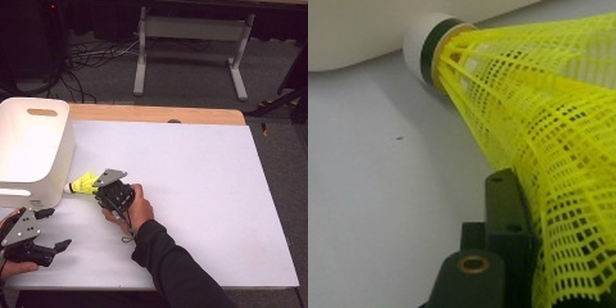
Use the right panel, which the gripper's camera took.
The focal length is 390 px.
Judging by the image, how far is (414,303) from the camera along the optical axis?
11.4 centimetres

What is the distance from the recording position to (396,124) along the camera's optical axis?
15.3cm

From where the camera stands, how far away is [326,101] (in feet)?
0.520

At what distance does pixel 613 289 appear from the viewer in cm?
6.2

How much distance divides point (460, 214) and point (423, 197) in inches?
0.56

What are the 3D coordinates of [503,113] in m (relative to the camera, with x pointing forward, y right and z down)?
(0.101, 0.011, -0.010)

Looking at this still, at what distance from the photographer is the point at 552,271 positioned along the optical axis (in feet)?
0.232

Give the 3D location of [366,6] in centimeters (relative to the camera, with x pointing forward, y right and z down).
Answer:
(14.5, -3.4, -5.3)

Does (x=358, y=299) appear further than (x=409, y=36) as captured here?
No

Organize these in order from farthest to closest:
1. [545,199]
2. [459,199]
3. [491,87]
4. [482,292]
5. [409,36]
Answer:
1. [409,36]
2. [459,199]
3. [491,87]
4. [545,199]
5. [482,292]

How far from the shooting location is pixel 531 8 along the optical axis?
19.7 centimetres

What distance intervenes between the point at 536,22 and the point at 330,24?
97 millimetres

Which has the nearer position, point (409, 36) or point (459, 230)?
point (459, 230)

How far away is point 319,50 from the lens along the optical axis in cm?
15.3

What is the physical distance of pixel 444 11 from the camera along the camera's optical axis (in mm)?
164

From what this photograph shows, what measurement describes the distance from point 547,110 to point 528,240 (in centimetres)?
3.7

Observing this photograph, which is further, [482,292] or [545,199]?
[545,199]

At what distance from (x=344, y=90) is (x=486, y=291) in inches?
4.83

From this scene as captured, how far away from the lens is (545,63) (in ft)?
0.353

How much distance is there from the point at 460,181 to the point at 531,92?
4.8 cm

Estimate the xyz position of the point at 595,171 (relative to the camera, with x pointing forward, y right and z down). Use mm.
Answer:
(86, 30, 4)

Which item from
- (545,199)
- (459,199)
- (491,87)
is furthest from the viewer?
(459,199)
